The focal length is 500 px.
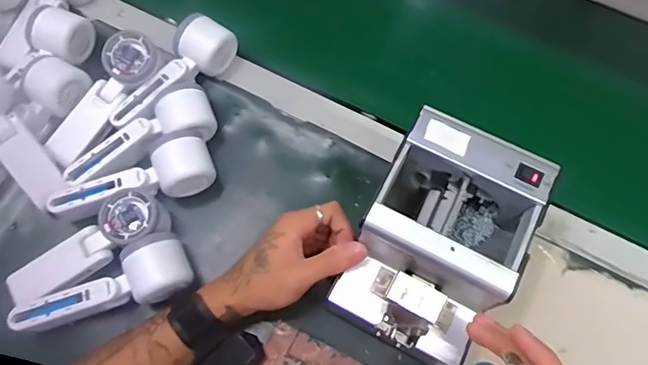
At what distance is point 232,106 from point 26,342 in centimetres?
33.6

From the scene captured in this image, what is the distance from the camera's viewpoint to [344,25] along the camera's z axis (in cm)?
130.3

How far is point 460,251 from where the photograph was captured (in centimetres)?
38.5

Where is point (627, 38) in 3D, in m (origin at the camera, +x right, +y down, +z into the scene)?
(0.467, -0.223, 0.772)

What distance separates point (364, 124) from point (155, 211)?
0.249 metres

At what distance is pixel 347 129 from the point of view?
580 mm

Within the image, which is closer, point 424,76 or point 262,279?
point 262,279

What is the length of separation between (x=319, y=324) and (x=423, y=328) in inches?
4.62

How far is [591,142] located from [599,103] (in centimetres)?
6.5

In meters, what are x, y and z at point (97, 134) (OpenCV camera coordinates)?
(-0.244, -0.052, 0.534)

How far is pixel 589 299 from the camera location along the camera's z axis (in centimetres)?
50.9

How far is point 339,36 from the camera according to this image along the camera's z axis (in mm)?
1322

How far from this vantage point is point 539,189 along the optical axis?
1.308 feet

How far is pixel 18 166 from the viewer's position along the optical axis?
51.4 cm

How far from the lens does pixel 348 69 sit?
4.410ft

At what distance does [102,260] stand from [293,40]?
2.969 ft

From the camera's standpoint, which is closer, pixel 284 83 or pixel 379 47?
pixel 284 83

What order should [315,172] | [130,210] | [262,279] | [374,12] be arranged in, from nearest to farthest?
[262,279], [130,210], [315,172], [374,12]

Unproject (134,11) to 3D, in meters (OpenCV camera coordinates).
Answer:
(-0.242, -0.219, 0.633)

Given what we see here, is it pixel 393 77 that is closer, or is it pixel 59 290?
pixel 59 290

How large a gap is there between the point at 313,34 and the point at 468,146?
94.8 centimetres

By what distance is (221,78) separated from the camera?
58.8 cm

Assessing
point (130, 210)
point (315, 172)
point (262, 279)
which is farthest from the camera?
point (315, 172)
